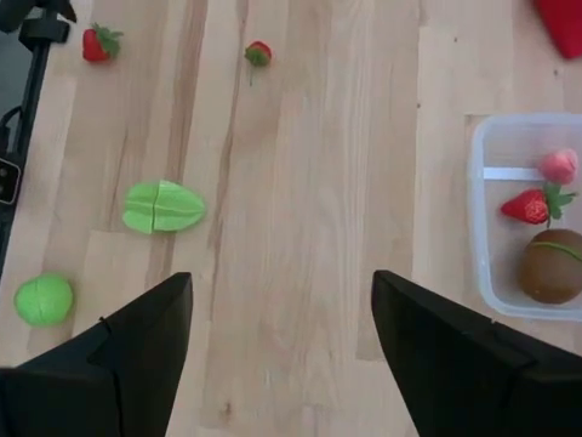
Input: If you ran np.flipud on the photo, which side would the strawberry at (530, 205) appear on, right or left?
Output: right
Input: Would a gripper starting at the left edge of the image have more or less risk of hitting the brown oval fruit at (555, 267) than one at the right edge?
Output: less
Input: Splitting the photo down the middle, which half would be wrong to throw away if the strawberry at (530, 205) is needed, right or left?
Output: right
